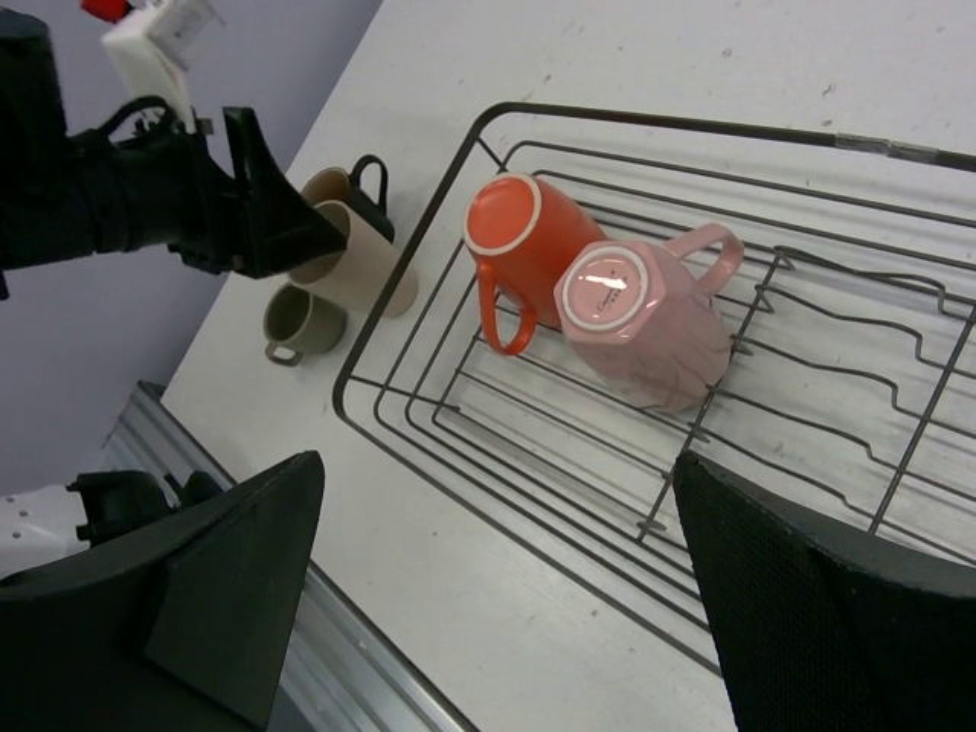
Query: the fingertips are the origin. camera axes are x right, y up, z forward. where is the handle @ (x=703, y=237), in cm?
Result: (11.5, 9.5, 18.4)
